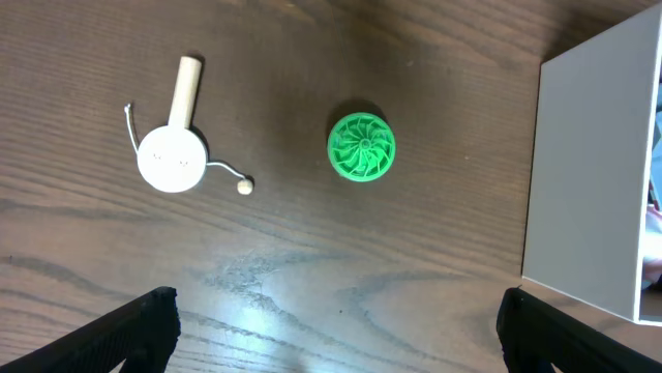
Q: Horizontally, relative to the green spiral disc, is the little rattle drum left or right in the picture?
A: left
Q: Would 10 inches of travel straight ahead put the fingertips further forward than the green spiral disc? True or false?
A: true
